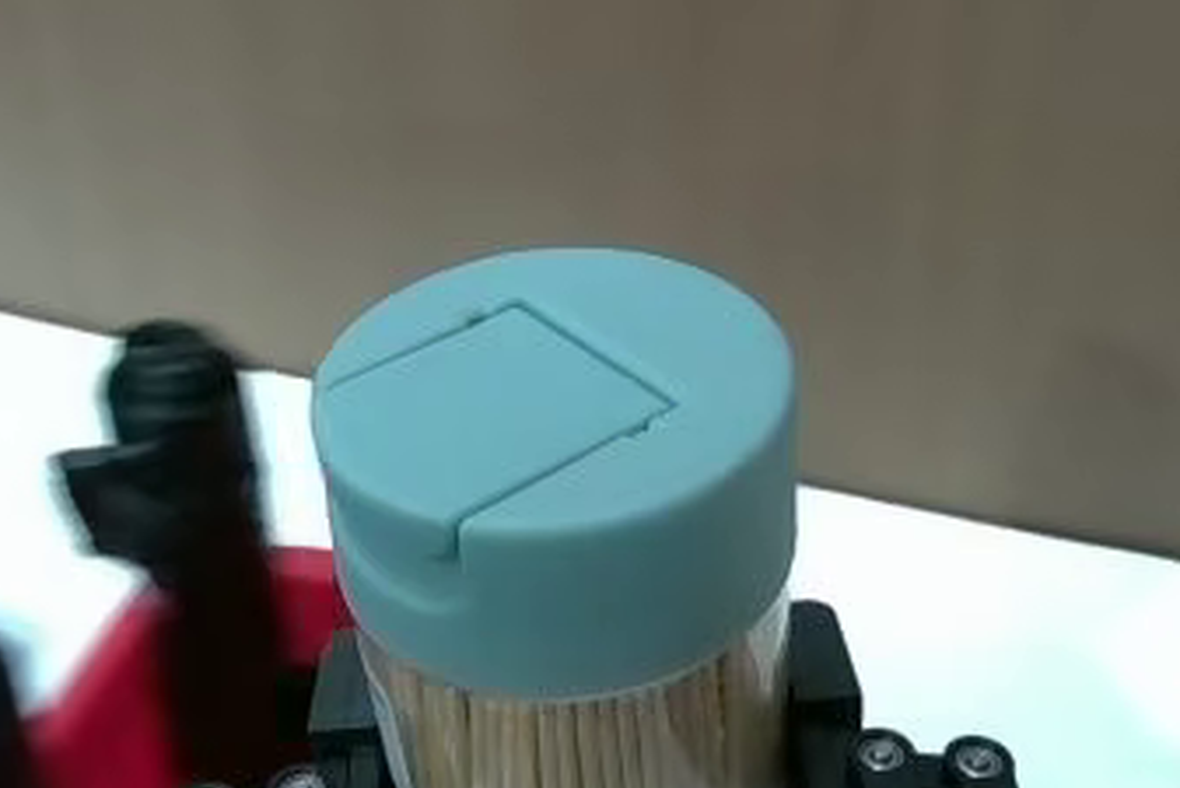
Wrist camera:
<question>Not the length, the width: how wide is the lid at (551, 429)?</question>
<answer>Close to 4.1 centimeters.</answer>
